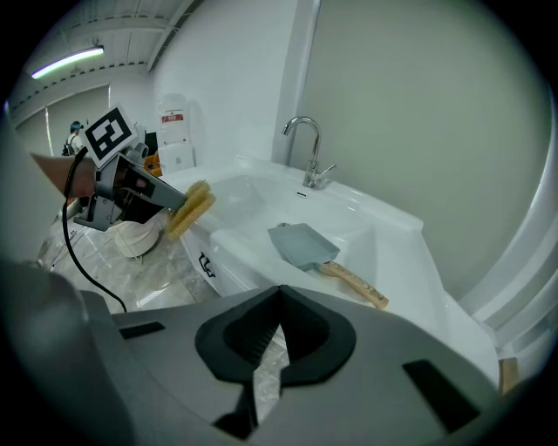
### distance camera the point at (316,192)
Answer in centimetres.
The point at (316,192) sits about 51.7 centimetres away.

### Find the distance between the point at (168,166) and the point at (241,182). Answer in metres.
Looks like 0.993 metres.

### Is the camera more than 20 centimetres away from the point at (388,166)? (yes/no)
yes

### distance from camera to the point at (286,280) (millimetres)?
Estimated at 180 millimetres.

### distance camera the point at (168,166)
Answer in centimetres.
96.0 centimetres.

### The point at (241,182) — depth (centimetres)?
Its depth is about 59.6 centimetres.

